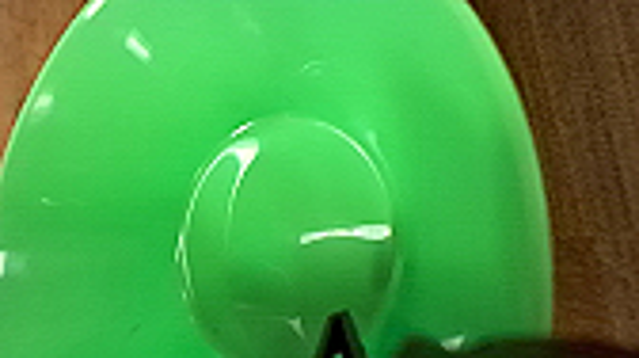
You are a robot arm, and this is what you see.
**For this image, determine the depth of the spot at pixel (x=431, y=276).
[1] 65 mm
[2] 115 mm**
[2] 115 mm

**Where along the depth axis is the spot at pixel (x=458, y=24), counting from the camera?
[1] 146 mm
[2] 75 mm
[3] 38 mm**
[2] 75 mm

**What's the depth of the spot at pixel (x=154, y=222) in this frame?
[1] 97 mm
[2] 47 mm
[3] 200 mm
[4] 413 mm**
[3] 200 mm

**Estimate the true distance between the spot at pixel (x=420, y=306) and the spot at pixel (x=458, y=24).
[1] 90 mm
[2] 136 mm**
[1] 90 mm

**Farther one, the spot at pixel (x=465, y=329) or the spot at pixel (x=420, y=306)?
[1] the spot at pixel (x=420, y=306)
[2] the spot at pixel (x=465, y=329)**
[1] the spot at pixel (x=420, y=306)

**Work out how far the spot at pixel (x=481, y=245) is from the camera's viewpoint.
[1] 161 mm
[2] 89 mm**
[2] 89 mm

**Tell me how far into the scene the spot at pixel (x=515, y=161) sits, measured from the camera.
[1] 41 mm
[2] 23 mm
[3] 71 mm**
[3] 71 mm

